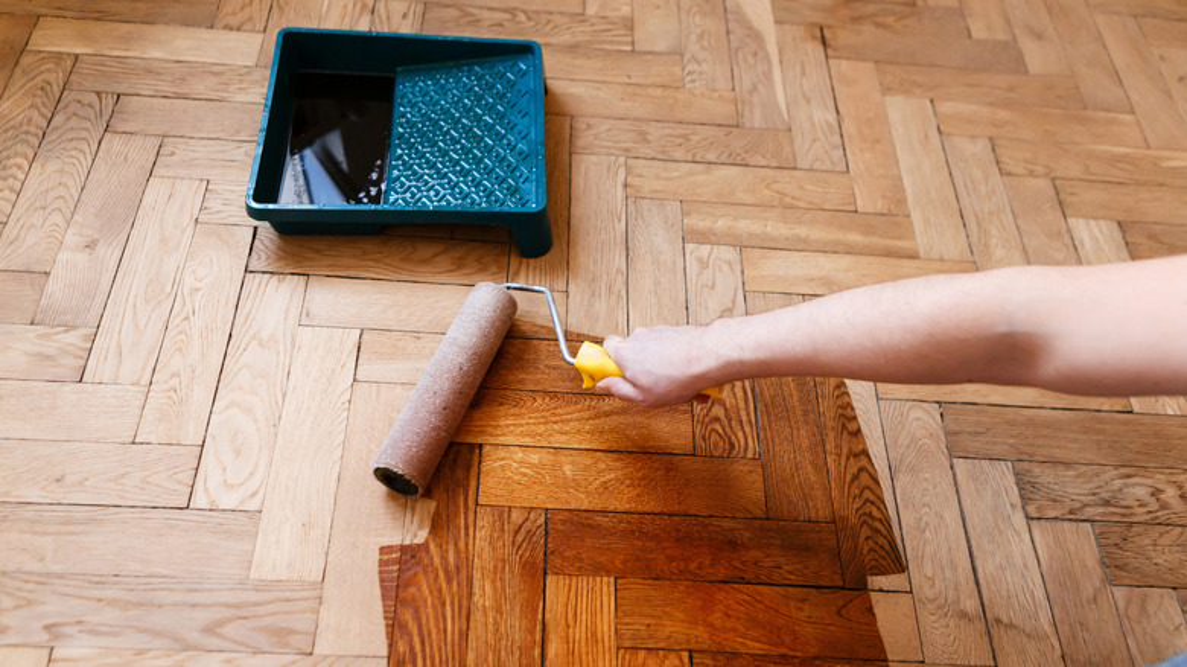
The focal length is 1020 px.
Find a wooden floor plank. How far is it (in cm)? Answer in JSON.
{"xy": [691, 547], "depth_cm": 100.0}
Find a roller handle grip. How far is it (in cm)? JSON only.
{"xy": [607, 367], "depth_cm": 94.9}
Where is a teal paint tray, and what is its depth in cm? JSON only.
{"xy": [402, 136], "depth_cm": 117.8}
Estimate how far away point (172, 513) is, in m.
0.98
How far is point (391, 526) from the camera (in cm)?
98.7
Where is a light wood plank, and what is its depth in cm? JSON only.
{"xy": [621, 483], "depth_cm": 102.4}
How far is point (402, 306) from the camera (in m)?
1.10
